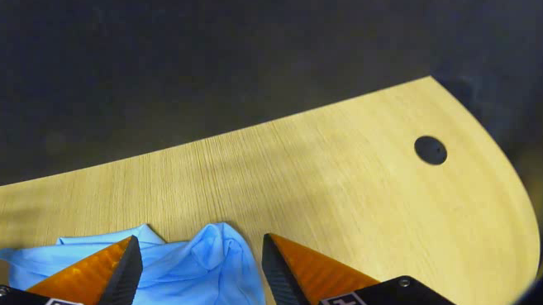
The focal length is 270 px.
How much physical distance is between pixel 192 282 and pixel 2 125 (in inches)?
11.71

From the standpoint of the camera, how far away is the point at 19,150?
0.764 ft

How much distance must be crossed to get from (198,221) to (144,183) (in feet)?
0.33

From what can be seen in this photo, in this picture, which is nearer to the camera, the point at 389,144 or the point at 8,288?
the point at 8,288

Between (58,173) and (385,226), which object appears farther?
(58,173)

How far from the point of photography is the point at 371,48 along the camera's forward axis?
11.72 inches

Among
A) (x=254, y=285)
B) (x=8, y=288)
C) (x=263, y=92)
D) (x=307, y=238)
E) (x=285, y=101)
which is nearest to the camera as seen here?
(x=8, y=288)

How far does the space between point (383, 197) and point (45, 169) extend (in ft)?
1.54

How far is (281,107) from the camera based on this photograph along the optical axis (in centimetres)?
35.5

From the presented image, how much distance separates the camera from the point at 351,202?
0.29 m

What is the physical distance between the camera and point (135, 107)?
0.25m

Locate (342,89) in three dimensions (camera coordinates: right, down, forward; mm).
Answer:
(107, -98, 367)

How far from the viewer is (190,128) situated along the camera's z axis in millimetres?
327

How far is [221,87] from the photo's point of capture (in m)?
0.27

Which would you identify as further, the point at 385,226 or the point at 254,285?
the point at 385,226

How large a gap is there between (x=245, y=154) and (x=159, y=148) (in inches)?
4.86

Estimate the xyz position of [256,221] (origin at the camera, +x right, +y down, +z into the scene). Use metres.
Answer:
(-0.013, 0.086, 0.282)

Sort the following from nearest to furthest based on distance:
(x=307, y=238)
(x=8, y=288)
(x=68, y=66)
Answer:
(x=8, y=288), (x=68, y=66), (x=307, y=238)

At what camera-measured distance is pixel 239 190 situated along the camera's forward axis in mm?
309

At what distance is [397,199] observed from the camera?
0.29 meters

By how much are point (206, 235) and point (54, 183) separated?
0.27 m

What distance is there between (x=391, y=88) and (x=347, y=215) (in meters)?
0.27

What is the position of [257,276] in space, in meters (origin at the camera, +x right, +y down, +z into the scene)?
(-0.005, 0.139, 0.238)
